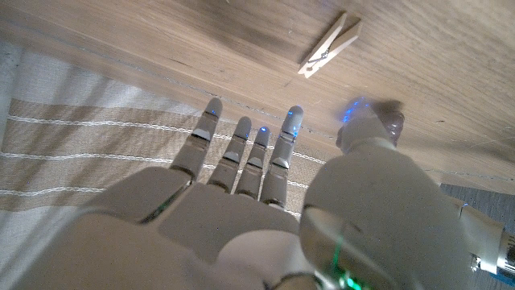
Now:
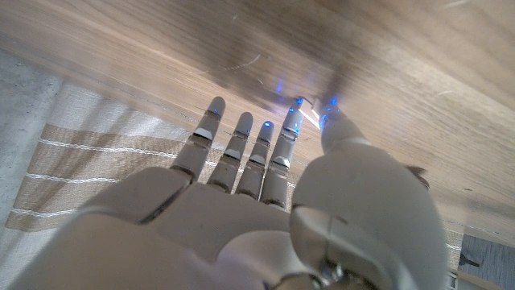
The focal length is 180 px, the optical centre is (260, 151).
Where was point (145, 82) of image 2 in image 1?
[109, 31]
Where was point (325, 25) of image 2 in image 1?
out of view
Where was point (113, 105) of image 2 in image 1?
[85, 74]
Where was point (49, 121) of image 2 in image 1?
[15, 95]
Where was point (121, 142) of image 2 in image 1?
[100, 115]
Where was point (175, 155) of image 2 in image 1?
[159, 126]
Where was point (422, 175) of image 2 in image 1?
[398, 110]
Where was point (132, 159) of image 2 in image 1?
[114, 133]
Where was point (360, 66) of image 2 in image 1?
out of view
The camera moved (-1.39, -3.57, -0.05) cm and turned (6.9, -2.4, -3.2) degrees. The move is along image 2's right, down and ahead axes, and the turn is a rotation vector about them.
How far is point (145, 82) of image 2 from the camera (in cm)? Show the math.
Match in image 1: (109, 31)
Lens distortion: small, but non-square pixels can throw off triangulation
Depth by eye ≈ 27.5 cm
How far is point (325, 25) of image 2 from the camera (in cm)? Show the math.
Match in image 1: out of view, so can't triangulate
Depth by eye ≈ 8.2 cm
